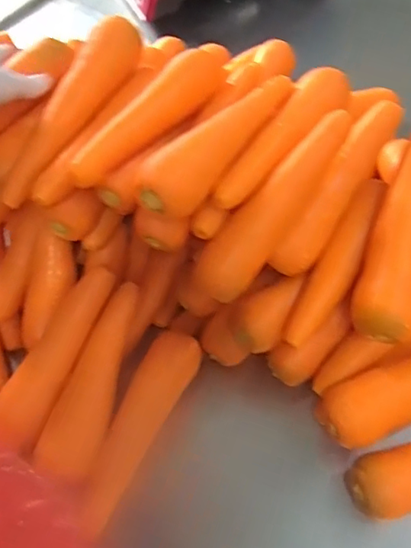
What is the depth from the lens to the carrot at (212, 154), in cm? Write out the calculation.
Edges: (279, 76), (160, 214)
Real span parallel to the image plane: about 14.1 cm
Apparent span = sqrt((279 - 160)^2 + (214 - 76)^2) = 182 px
Focal length: about 540 px
Distance = focal length * real span / apparent span = 540 * 14.1 / 182 = 41.8 cm
